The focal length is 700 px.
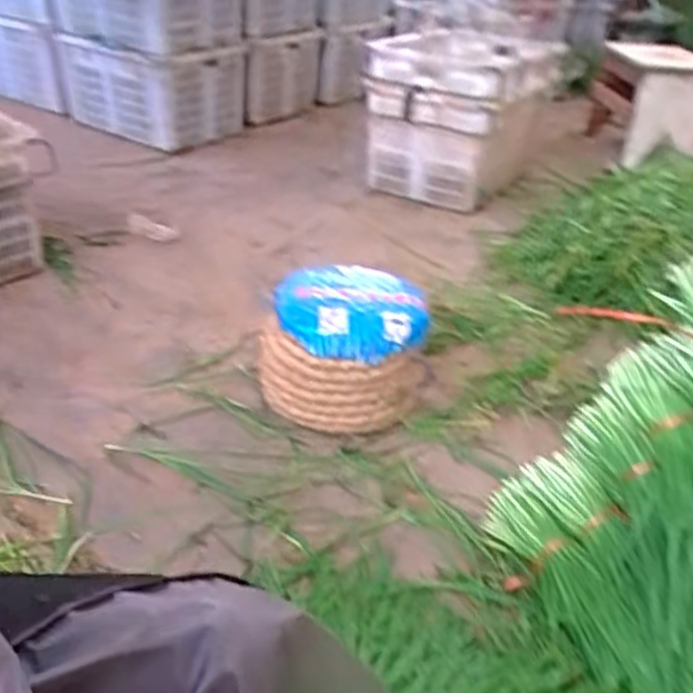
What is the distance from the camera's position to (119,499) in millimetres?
1257

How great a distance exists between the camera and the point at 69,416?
138.5 centimetres

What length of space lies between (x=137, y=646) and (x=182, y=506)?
2.553ft

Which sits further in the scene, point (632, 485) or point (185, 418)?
point (185, 418)

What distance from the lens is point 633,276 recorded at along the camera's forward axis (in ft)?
5.52

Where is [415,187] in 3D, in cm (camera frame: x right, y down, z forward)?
(21.8, -50.1, 221.9)

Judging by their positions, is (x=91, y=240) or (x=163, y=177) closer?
(x=91, y=240)

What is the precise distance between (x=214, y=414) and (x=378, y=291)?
0.40 metres

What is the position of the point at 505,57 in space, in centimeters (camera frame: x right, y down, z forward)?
(55.3, -100.4, 243.7)

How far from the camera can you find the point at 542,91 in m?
2.22

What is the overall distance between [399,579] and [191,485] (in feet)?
1.33

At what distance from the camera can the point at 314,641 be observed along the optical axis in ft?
1.53

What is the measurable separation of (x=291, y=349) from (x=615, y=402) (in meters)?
0.53

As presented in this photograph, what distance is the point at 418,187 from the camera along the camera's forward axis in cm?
220.8

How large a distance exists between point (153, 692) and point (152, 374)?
1.10m

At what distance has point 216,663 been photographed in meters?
0.40

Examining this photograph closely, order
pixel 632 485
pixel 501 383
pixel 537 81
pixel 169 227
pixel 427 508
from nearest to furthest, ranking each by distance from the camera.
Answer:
pixel 632 485 → pixel 427 508 → pixel 501 383 → pixel 169 227 → pixel 537 81

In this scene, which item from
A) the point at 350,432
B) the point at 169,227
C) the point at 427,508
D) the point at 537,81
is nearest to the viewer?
the point at 427,508

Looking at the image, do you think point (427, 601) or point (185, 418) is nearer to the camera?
point (427, 601)

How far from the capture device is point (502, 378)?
149.6 centimetres

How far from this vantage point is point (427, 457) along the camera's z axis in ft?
4.32

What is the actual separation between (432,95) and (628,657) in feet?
5.28

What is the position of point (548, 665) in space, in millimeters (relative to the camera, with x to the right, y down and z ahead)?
(265, 419, 922)
